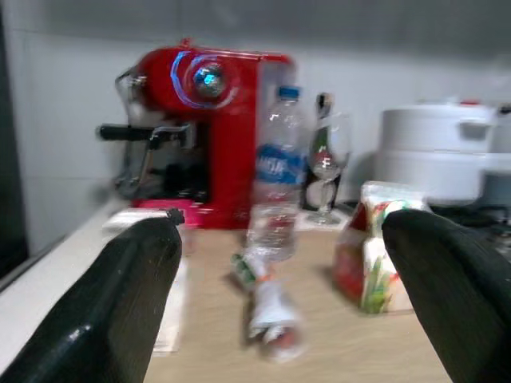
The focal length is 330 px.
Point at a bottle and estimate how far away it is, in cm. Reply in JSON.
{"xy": [281, 149], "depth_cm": 38.2}
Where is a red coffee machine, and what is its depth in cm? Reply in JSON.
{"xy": [208, 97], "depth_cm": 47.9}
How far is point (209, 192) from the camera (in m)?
0.53
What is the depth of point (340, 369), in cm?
22.4
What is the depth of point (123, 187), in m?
0.52
